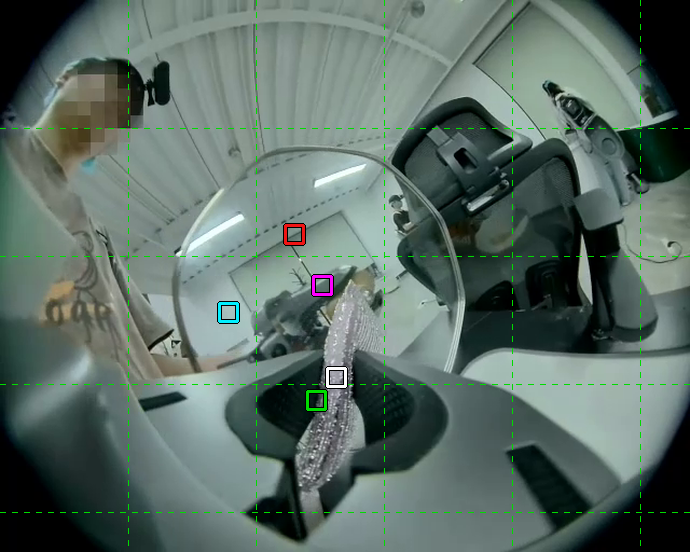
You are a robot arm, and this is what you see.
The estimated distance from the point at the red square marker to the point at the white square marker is 435 centimetres.
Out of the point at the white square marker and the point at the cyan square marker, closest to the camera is the point at the white square marker.
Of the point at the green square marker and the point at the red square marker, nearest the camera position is the point at the green square marker.
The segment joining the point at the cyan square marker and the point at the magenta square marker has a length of 425 centimetres.
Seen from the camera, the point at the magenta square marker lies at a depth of 17 centimetres.
